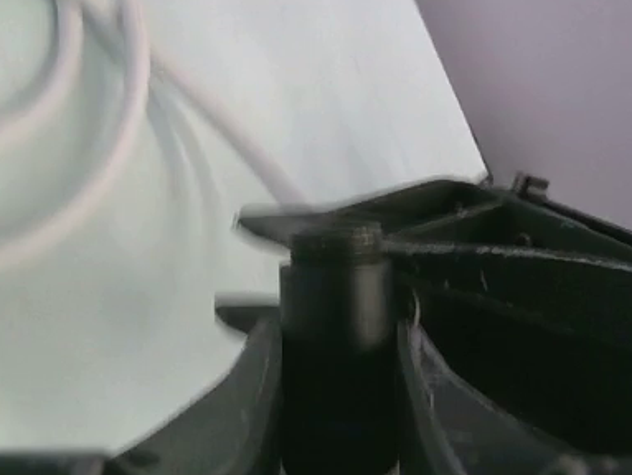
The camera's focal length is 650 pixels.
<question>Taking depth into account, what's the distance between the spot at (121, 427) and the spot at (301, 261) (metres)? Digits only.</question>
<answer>0.280</answer>
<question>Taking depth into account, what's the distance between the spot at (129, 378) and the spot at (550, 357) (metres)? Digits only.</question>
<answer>0.269</answer>
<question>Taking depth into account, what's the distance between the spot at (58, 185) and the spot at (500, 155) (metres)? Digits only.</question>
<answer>0.603</answer>
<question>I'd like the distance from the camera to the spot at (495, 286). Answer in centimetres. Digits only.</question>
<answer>17.0</answer>
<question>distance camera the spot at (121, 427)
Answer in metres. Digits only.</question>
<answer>0.370</answer>
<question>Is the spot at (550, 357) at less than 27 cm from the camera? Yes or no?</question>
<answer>yes</answer>
